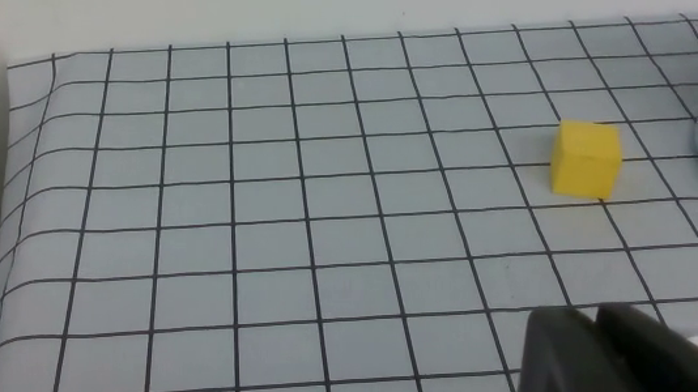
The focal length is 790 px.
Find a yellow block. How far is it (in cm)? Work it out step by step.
Pixel: (586, 163)
Endpoints: (581, 197), (592, 123)
Span in pixels = sqrt((592 - 581)^2 + (197 - 123)^2) = 75 px
True span ≈ 5.5 cm
Distance from the camera = focal length * true span / span in pixels = 790 * 5.5 / 75 = 57.9 cm
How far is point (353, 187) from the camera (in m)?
0.610
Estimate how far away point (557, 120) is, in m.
0.671
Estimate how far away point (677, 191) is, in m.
0.601
